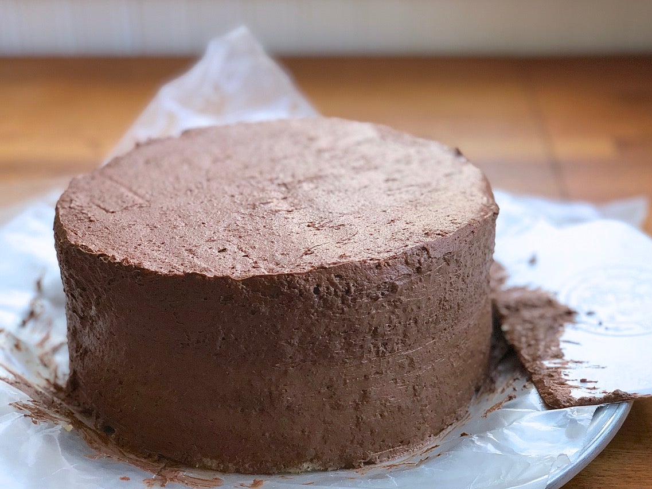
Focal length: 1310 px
[INFO] the white plastic spatula at 623,310 to the round layer cake at 278,295 dist: 18.8 cm
[INFO] greater camera distance (the white plastic spatula at 623,310, the round layer cake at 278,295): The white plastic spatula
[INFO] point-to-point distance point 100,250–point 24,285: 14.1 cm
[INFO] Euclidean point 94,291–point 24,313: 11.3 cm
[INFO] point 100,250 distance to camera: 54.9 cm
[INFO] point 24,285 depth: 67.4 cm
